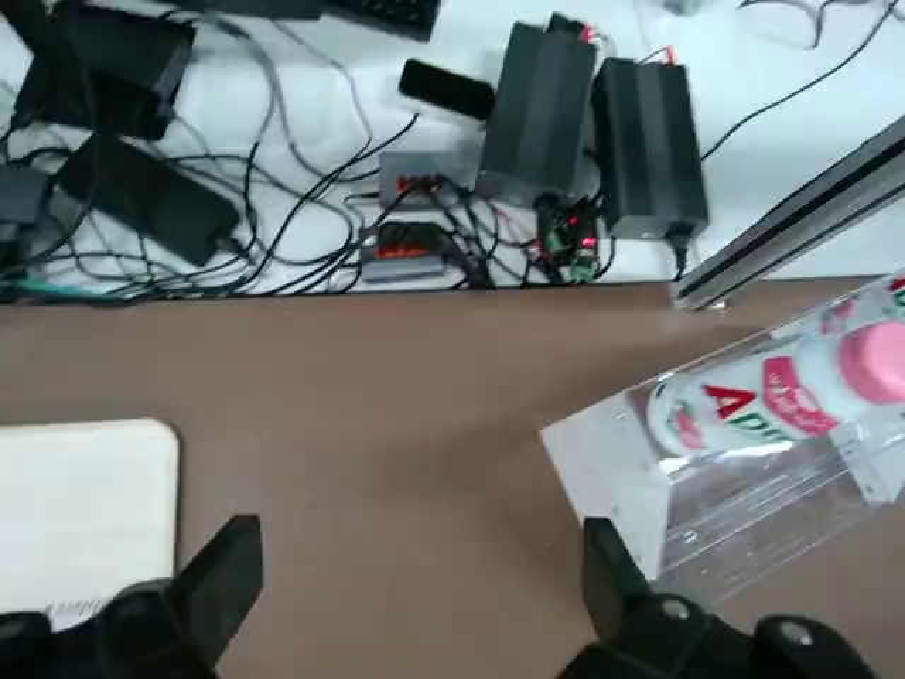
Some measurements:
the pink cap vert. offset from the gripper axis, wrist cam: 34mm up
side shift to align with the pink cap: 206mm right
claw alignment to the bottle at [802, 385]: 195mm right / 12mm up
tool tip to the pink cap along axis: 113mm
